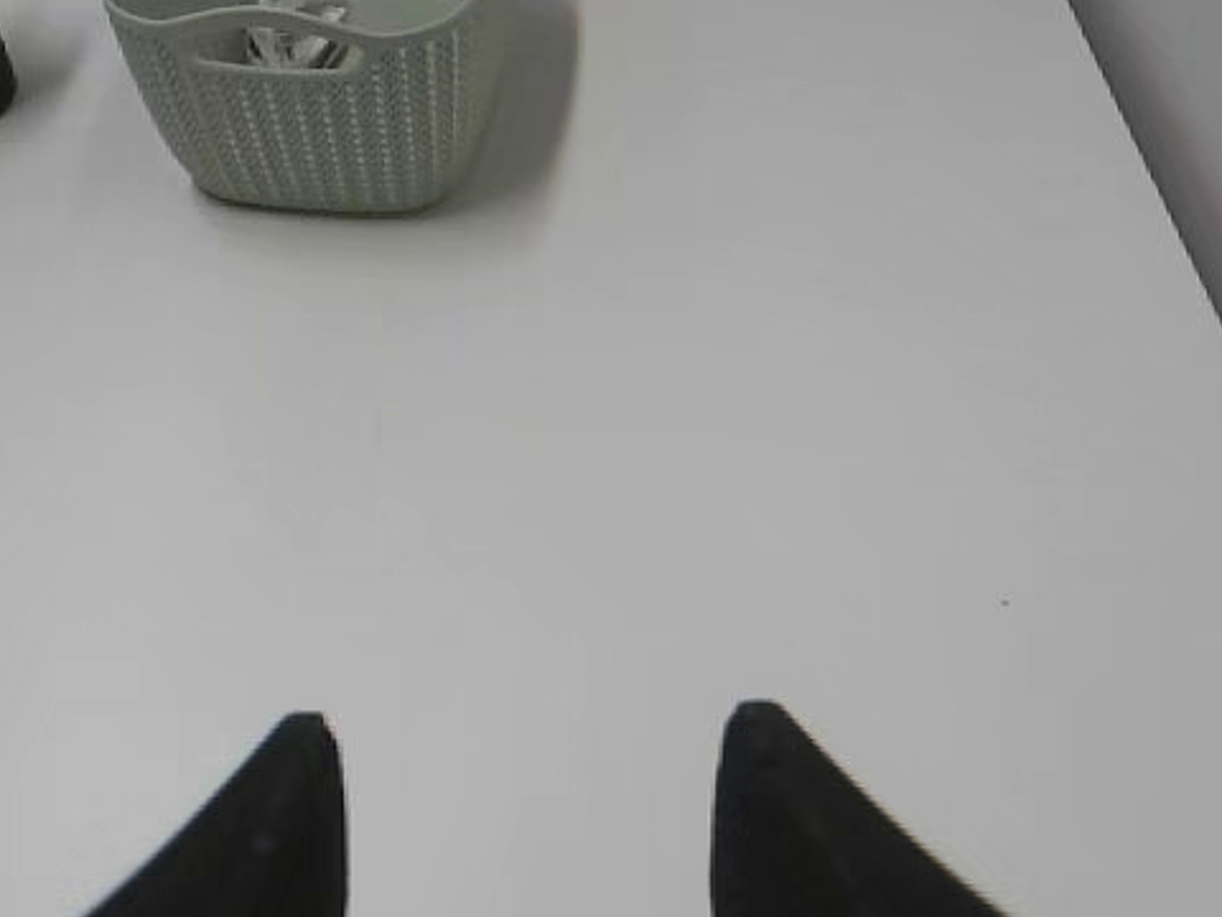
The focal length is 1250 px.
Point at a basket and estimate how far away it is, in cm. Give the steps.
Position in the image: (372, 133)
Edges: (143, 96), (492, 96)
Size in pixels = 492 − 143 = 349 px
Actual size ≈ 13.8 cm
Depth = focal length × actual size / size in pixels = 1250 × 13.8 / 349 = 49.4 cm
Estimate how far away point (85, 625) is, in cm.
40.0
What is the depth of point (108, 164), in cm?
55.3
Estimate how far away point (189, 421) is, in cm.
45.5
